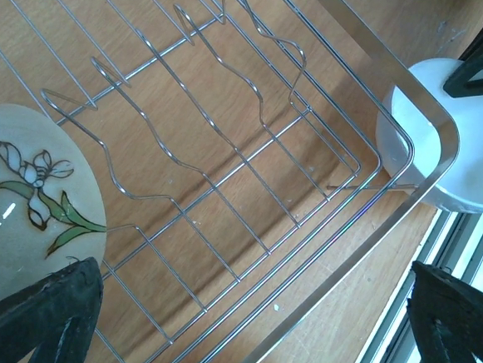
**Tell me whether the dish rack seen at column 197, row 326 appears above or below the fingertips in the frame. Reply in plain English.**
The dish rack seen at column 197, row 326 appears below the fingertips in the frame.

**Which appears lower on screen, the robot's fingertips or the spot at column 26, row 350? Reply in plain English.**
The spot at column 26, row 350 is lower in the shot.

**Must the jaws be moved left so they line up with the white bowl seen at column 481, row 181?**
nope

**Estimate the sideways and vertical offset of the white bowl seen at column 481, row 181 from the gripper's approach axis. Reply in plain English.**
The sideways and vertical offset from the gripper's axis to the white bowl seen at column 481, row 181 is 179 millimeters to the right and 50 millimeters down.

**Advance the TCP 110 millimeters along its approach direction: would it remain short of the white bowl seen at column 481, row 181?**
yep

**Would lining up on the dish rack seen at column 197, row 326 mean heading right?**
nope

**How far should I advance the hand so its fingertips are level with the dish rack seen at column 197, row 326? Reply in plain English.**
The dish rack seen at column 197, row 326 lies ahead of the gripper tips, along the gripper axis, by 95 millimeters.

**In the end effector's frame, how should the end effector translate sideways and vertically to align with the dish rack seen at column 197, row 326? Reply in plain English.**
In the end effector's frame, pointing the fingers straight at the dish rack seen at column 197, row 326 calls for a shift of 42 millimeters to the left and 143 millimeters down.

